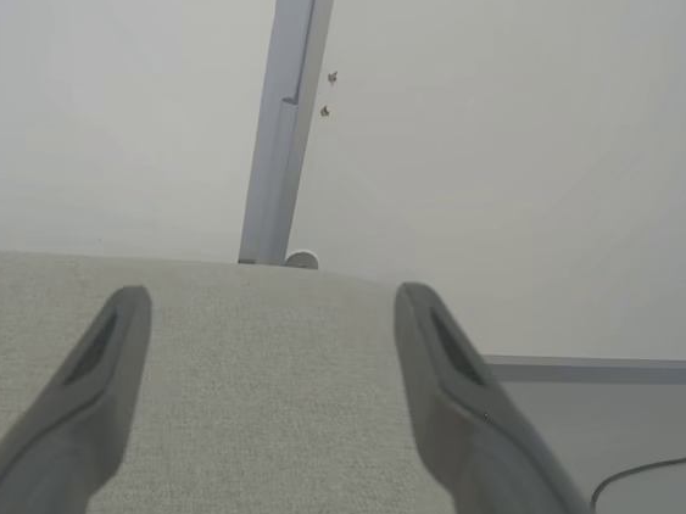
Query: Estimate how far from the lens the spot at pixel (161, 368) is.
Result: The camera is 35.6 cm from the spot at pixel (161, 368).
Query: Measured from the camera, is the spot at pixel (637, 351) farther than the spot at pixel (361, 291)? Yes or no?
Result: yes
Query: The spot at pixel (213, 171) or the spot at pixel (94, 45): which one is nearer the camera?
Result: The spot at pixel (94, 45) is in front.
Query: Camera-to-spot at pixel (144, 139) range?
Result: The camera is 57.9 cm from the spot at pixel (144, 139).
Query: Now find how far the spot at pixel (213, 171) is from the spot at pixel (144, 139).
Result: It comes to 8.2 cm.
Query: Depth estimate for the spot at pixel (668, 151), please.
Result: 87.9 cm, roughly.
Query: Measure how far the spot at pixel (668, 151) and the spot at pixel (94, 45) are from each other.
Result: The distance is about 76.6 cm.
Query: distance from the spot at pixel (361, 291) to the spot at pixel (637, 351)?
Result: 76.8 cm or so.
